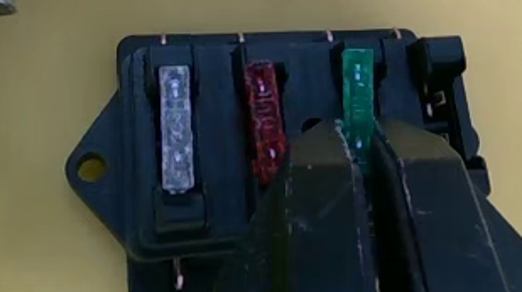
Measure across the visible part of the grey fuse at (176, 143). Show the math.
True size: about 2.4 cm
Edge pixels: (175, 66), (178, 193)
Size in pixels = sqrt((178 - 175)^2 + (193 - 66)^2) = 127 px
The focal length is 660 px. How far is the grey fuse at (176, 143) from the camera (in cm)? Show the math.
Distance = focal length * true size / size in pixels = 660 * 2.4 / 127 = 12.5 cm
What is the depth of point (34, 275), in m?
0.120
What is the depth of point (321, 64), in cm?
13.6
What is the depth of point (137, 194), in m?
0.119
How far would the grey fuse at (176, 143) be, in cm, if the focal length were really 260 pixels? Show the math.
Distance = focal length * true size / size in pixels = 260 * 2.4 / 127 = 4.9 cm
